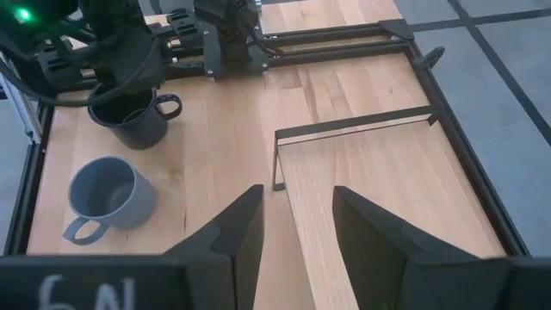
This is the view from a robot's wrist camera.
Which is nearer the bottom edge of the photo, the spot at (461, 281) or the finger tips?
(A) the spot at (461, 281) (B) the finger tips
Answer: A
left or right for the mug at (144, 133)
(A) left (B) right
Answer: A
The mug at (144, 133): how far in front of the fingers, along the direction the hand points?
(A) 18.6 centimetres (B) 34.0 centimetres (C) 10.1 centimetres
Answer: B
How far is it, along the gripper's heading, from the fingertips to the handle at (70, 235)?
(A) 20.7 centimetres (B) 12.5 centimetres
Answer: A
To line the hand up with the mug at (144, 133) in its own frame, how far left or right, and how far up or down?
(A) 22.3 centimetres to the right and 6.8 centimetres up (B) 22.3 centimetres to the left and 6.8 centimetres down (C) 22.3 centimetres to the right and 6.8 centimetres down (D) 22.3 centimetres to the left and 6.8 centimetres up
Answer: B
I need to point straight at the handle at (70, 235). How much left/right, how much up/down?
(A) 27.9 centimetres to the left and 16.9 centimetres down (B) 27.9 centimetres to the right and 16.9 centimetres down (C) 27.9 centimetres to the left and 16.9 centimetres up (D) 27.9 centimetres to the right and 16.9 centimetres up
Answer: A
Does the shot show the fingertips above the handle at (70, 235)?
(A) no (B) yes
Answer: B
